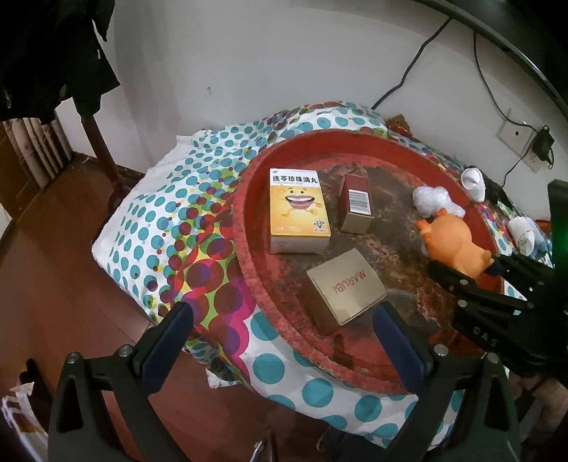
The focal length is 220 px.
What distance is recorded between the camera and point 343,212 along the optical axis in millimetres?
215

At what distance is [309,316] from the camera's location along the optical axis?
170 mm

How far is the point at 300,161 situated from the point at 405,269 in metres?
0.187

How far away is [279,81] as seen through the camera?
0.415m

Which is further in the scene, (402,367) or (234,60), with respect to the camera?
(234,60)

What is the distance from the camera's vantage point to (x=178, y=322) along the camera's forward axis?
88 millimetres

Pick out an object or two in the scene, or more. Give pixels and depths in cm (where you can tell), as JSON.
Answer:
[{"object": "wall socket", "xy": [514, 139]}, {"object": "dotted cloth", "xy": [149, 220], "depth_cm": 33.8}, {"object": "gold box", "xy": [346, 288], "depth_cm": 13.8}, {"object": "barcode", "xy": [356, 202], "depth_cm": 20.4}]

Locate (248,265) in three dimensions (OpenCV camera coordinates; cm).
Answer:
(-2.4, 1.7, 15.0)

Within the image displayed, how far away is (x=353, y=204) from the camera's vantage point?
0.665 feet

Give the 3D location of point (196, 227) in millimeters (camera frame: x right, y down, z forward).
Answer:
(-146, -23, 348)

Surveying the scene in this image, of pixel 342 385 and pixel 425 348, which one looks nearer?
pixel 425 348

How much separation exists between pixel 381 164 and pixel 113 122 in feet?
3.978

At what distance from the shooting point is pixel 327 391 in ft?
0.445

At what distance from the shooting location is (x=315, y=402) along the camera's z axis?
0.431 ft

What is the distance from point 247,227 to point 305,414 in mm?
165

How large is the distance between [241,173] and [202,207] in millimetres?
101

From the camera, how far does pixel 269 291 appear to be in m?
0.179

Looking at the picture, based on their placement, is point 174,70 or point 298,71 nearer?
point 298,71
